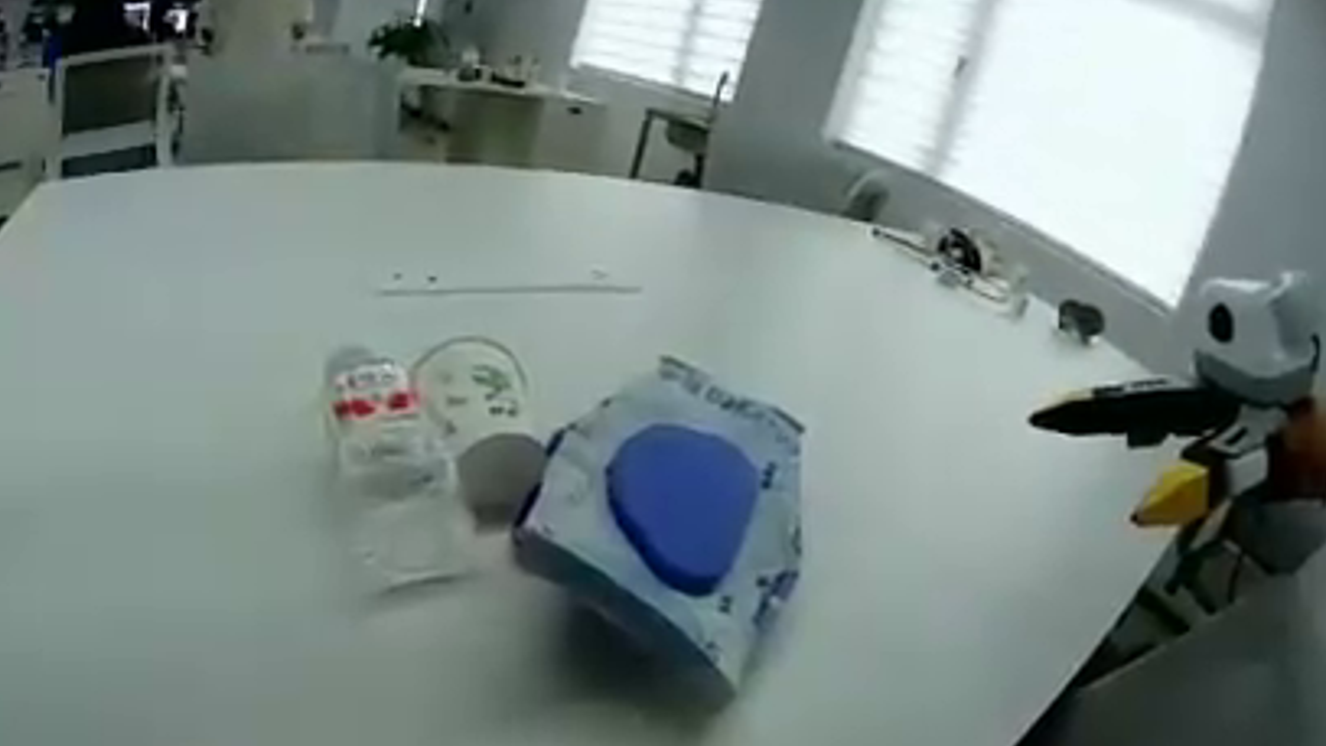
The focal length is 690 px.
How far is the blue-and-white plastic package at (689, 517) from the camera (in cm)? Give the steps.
True size ≈ 13.7 cm
Edges: (555, 447), (795, 573)
Size in the image = √((795 - 555)² + (573 - 447)²) = 271 px
Depth = focal length × true size / size in the image = 690 × 13.7 / 271 = 34.9 cm
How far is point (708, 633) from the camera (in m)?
0.285
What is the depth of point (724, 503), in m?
0.348
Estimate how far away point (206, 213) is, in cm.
67.5
